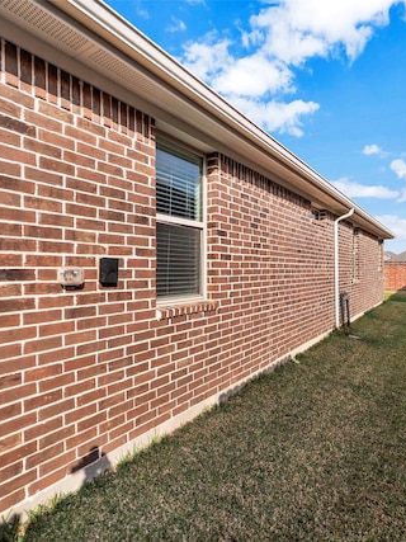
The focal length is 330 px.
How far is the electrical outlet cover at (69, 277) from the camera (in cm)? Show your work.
Opposite edges: (58, 277), (84, 277)
Physical size ≈ 18.6 cm
Size in pixels = 84 - 58 = 26 px
Depth = focal length * physical size / size in pixels = 330 * 18.6 / 26 = 236.1 cm
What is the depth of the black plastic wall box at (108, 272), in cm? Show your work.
Opposite edges: (108, 257), (108, 287)
Physical size ≈ 23.1 cm
Size in pixels = 287 - 257 = 30 px
Depth = focal length * physical size / size in pixels = 330 * 23.1 / 30 = 254.1 cm
